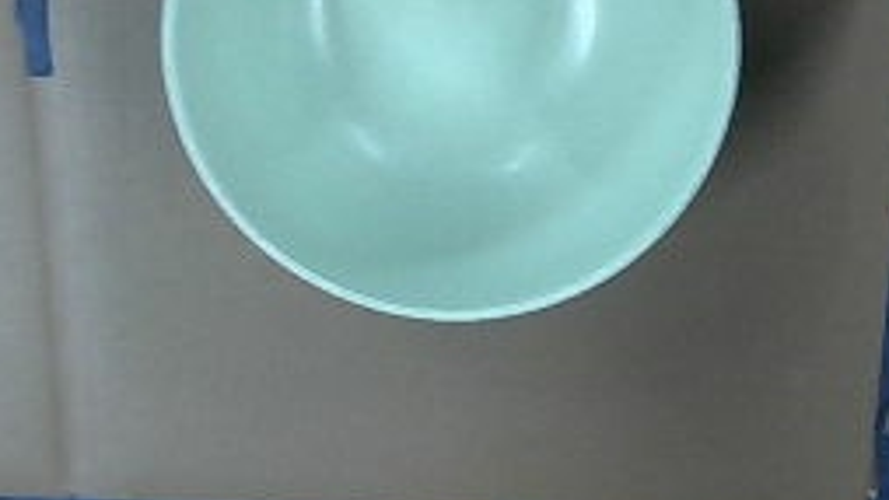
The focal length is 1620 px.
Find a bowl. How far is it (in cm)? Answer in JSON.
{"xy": [456, 5], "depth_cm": 42.1}
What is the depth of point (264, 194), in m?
0.401
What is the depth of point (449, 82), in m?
0.427
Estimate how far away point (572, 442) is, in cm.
46.8
